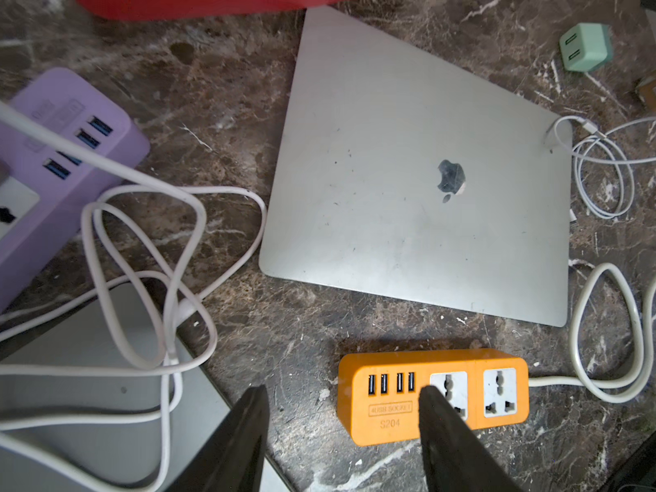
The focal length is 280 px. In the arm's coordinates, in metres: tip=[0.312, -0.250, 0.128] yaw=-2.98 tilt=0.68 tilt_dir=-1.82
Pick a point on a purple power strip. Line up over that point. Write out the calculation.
Purple power strip: pixel (35, 171)
Spot straight below the gripper: (291, 340)
Error right in the picture ≈ -0.142 m
Error up in the picture ≈ 0.093 m
Picture right, in the arm's axes = (cos(yaw), sin(yaw)) = (cos(-2.98), sin(-2.98)) = (-0.987, -0.161)
Picture up, in the arm's axes = (-sin(yaw), cos(yaw)) = (0.161, -0.987)
Move = error right × picture right + error up × picture up = -0.142 × (-0.987, -0.161) + 0.093 × (0.161, -0.987) = (0.155, -0.069) m
Target = tip + move = (0.312, -0.250) + (0.155, -0.069) = (0.467, -0.319) m
Length of the move = √(0.155² + (-0.069)²) = 0.170 m
Lined up before moving (within 0.02 m)? 0.170 ≥ 0.02, so no
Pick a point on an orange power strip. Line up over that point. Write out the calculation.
Orange power strip: pixel (390, 404)
Spot straight below the gripper: (291, 340)
Error right in the picture ≈ 0.066 m
Error up in the picture ≈ -0.039 m
Picture right, in the arm's axes = (cos(yaw), sin(yaw)) = (cos(-2.98), sin(-2.98)) = (-0.987, -0.161)
Picture up, in the arm's axes = (-sin(yaw), cos(yaw)) = (0.161, -0.987)
Move = error right × picture right + error up × picture up = 0.066 × (-0.987, -0.161) + (-0.039) × (0.161, -0.987) = (-0.071, 0.028) m
Target = tip + move = (0.312, -0.250) + (-0.071, 0.028) = (0.241, -0.222) m
Length of the move = √((-0.071)² + 0.028²) = 0.076 m
Lined up before moving (within 0.02 m)? 0.076 ≥ 0.02, so no
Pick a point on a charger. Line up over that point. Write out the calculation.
Charger: pixel (584, 47)
Spot straight below the gripper: (291, 340)
Error right in the picture ≈ 0.319 m
Error up in the picture ≈ 0.289 m
Picture right, in the arm's axes = (cos(yaw), sin(yaw)) = (cos(-2.98), sin(-2.98)) = (-0.987, -0.161)
Picture up, in the arm's axes = (-sin(yaw), cos(yaw)) = (0.161, -0.987)
Move = error right × picture right + error up × picture up = 0.319 × (-0.987, -0.161) + 0.289 × (0.161, -0.987) = (-0.268, -0.337) m
Target = tip + move = (0.312, -0.250) + (-0.268, -0.337) = (0.044, -0.587) m
Length of the move = √((-0.268)² + (-0.337)²) = 0.431 m
Lined up before moving (within 0.02 m)? 0.431 ≥ 0.02, so no
